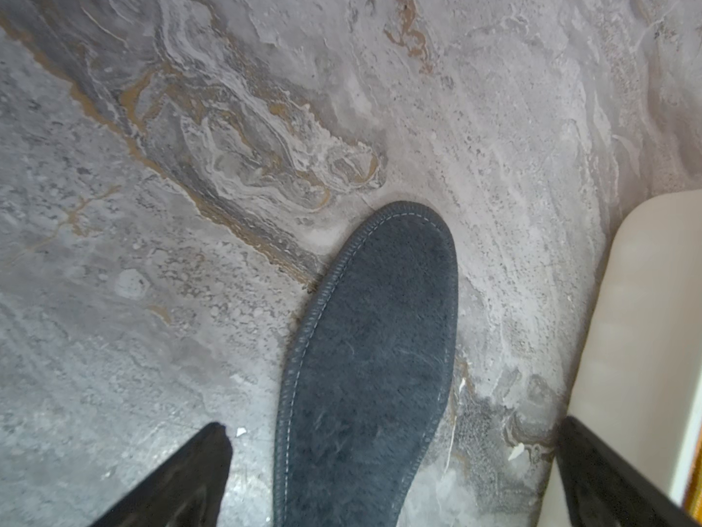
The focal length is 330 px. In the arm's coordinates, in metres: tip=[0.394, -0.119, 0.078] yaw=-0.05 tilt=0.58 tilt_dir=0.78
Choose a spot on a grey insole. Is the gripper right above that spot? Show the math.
Grey insole: pixel (369, 354)
Where the gripper would land: (342, 361)
Offset right in the image ≈ 0.013 m
Offset up in the image ≈ 0.002 m
Image right, in the arm's axes = (cos(yaw), sin(yaw)) = (cos(-0.05), sin(-0.05)) = (0.999, -0.050)
Image up, in the arm's axes = (-sin(yaw), cos(yaw)) = (0.050, 0.999)
Move = offset right * image right + offset up * image up = 0.013 * (0.999, -0.050) + 0.002 * (0.050, 0.999) = (0.013, 0.001) m
Target = tip + move = (0.394, -0.119) + (0.013, 0.001) = (0.407, -0.118) m
Distance to move = sqrt(0.013^2 + 0.001^2) = 0.013 m
Lined up (within 0.02 m)? 0.013 < 0.02, so yes
